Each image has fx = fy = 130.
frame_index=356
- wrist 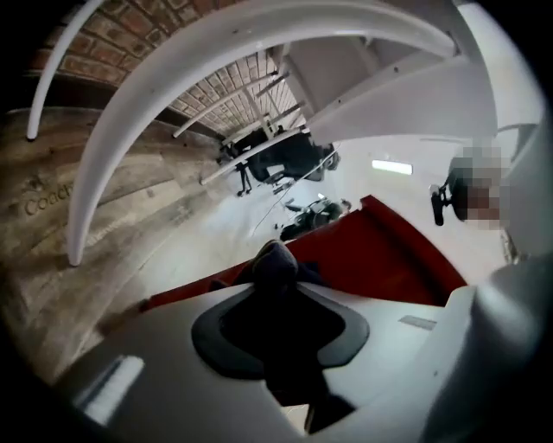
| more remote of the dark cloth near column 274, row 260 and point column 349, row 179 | point column 349, row 179 |
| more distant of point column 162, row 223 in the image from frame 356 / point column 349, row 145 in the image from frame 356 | point column 349, row 145 in the image from frame 356 |
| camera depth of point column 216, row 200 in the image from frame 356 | 0.86 meters |
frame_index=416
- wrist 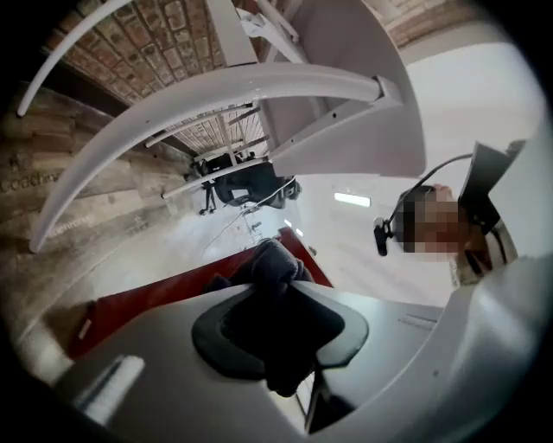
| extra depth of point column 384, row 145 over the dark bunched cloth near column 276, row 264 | 0.07 meters |
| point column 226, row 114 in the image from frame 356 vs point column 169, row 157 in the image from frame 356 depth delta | 0.44 meters |
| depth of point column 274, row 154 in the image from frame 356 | 1.14 meters |
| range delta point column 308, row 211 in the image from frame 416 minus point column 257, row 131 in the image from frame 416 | 3.09 meters |
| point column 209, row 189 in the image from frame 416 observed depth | 1.37 meters |
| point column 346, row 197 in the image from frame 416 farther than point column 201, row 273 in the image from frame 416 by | 2.90 meters |
